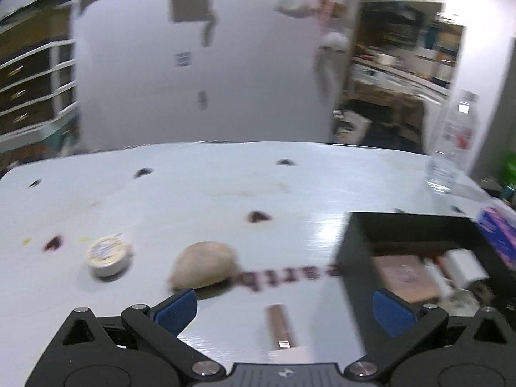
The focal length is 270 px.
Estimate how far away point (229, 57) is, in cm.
85.1
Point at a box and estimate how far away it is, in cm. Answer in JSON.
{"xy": [360, 246], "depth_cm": 23.8}
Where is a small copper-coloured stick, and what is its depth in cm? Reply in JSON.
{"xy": [280, 327], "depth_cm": 21.9}
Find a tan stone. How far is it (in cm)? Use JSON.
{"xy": [203, 264], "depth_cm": 24.3}
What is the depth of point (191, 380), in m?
0.057
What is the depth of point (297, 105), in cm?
105.0
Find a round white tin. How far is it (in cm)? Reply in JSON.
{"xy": [107, 255], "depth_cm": 24.2}
